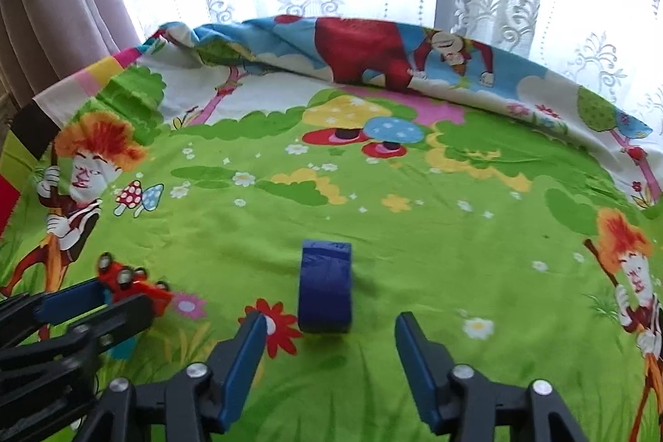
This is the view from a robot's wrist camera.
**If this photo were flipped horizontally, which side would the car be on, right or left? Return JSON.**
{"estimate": "right"}

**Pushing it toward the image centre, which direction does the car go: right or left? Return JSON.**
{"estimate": "right"}

